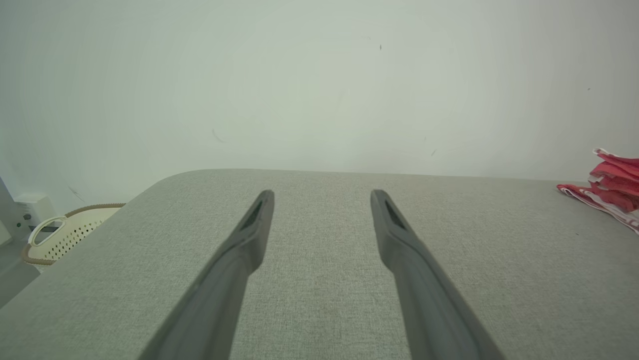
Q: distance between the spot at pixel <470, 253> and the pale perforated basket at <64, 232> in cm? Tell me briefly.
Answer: Roughly 89.0 centimetres.
